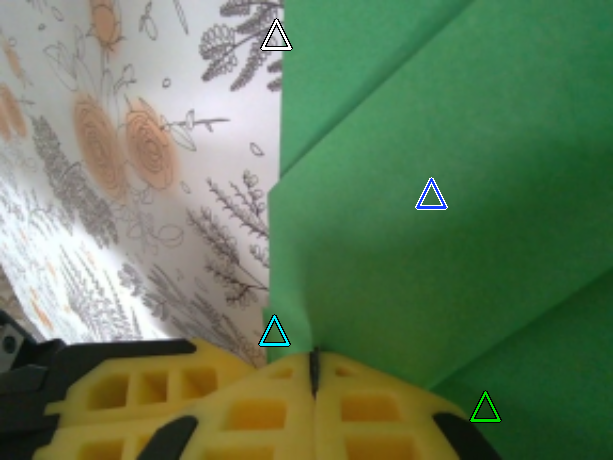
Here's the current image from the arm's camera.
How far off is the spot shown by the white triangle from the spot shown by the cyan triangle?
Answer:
about 7.4 cm
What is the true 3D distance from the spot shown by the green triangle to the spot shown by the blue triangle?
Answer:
about 4.1 cm
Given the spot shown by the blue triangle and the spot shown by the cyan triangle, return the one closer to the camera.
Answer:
the spot shown by the blue triangle
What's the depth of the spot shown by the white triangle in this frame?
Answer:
about 7.0 cm
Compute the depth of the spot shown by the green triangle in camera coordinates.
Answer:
about 6.7 cm
